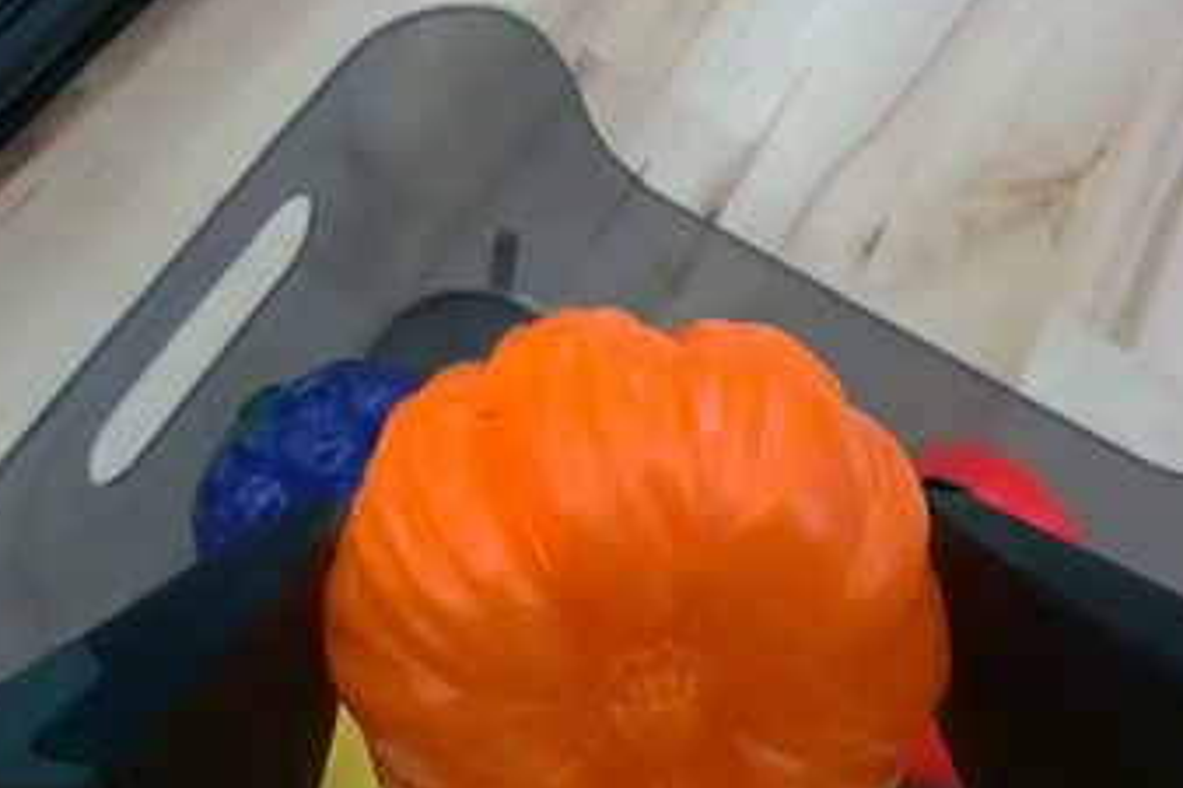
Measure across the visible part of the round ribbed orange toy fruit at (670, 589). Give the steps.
Real size ≈ 4.6 cm
Endpoints: (368, 741), (910, 470)
Size in pixels = sqrt((910 - 368)^2 + (741 - 470)^2) = 606 px
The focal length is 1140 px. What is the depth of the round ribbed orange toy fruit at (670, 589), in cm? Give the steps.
Distance from the camera = focal length * real size / size in pixels = 1140 * 4.6 / 606 = 8.7 cm
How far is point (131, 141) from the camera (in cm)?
26.6
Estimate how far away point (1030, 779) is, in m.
0.083
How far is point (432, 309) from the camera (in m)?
0.252
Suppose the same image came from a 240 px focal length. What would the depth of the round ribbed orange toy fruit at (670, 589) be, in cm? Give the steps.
Distance from the camera = focal length * real size / size in pixels = 240 * 4.6 / 606 = 1.8 cm
